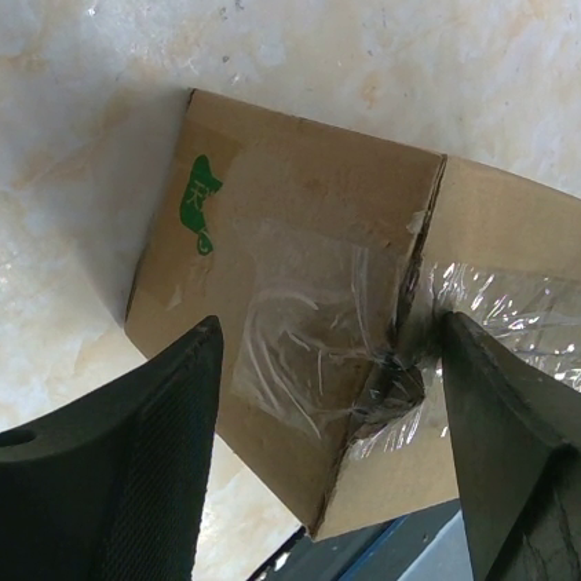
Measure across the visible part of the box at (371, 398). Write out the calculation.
Actual span ≈ 9.3 cm
Endpoints: (330, 534), (447, 155)
Span in the image = √((447 − 330)² + (534 − 155)²) = 397 px
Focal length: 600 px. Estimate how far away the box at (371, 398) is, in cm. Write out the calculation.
Depth = focal length × actual span ÷ span in the image = 600 × 9.3 ÷ 397 = 14.1 cm
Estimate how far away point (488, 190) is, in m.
0.140
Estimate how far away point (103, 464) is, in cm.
6.8
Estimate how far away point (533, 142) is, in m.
0.361
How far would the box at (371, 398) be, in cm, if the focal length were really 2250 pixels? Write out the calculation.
Depth = focal length × actual span ÷ span in the image = 2250 × 9.3 ÷ 397 = 52.7 cm
